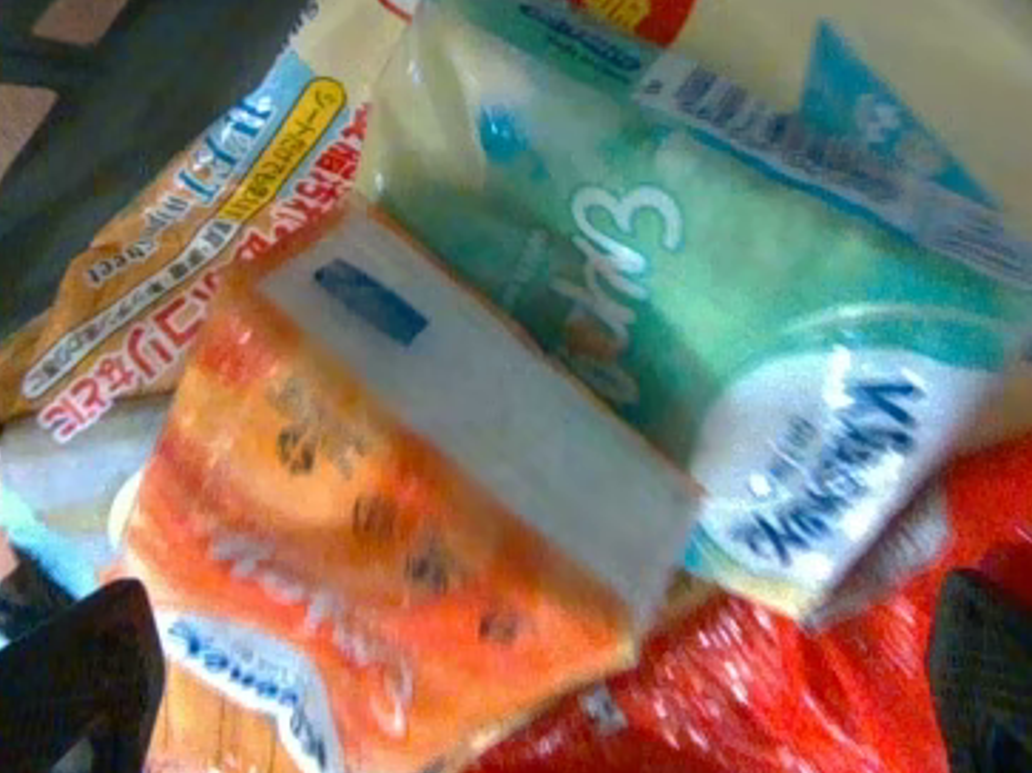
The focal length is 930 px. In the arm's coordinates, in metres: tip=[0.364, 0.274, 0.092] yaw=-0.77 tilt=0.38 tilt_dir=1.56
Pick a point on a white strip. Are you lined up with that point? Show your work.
White strip: pixel (487, 419)
Going straight down, the gripper lands at: (542, 626)
Offset right in the picture ≈ -0.006 m
Offset up in the picture ≈ 0.022 m
Picture right, in the arm's axes = (cos(yaw), sin(yaw)) = (cos(-0.77), sin(-0.77)) = (0.718, -0.696)
Picture up, in the arm's axes = (-sin(yaw), cos(yaw)) = (0.696, 0.718)
Move = offset right × picture right + offset up × picture up = -0.006 × (0.718, -0.696) + 0.022 × (0.696, 0.718) = (0.011, 0.020) m
Target = tip + move = (0.364, 0.274) + (0.011, 0.020) = (0.375, 0.294) m
Length of the move = √(0.011² + 0.020²) = 0.023 m
Lined up (within 0.02 m)? 0.023 ≥ 0.02, so no
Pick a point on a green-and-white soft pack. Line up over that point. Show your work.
Green-and-white soft pack: pixel (780, 299)
Going straight down, the gripper lands at: (542, 626)
Offset right in the picture ≈ 0.022 m
Offset up in the picture ≈ 0.034 m
Picture right, in the arm's axes = (cos(yaw), sin(yaw)) = (cos(-0.77), sin(-0.77)) = (0.718, -0.696)
Picture up, in the arm's axes = (-sin(yaw), cos(yaw)) = (0.696, 0.718)
Move = offset right × picture right + offset up × picture up = 0.022 × (0.718, -0.696) + 0.034 × (0.696, 0.718) = (0.039, 0.009) m
Target = tip + move = (0.364, 0.274) + (0.039, 0.009) = (0.403, 0.283) m
Length of the move = √(0.039² + 0.009²) = 0.040 m
Lined up already (within 0.02 m)? 0.040 ≥ 0.02, so no
